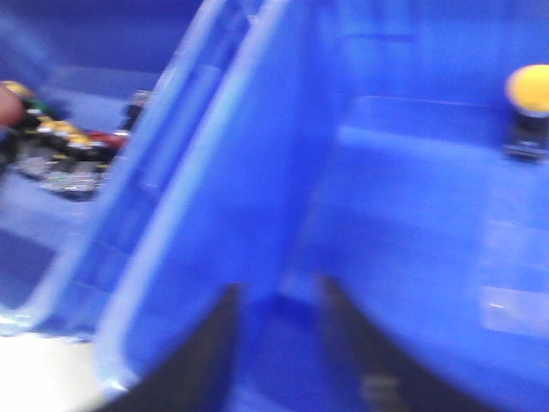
The distance separating the yellow button seen at (528, 81) from the fingertips is 27 centimetres.
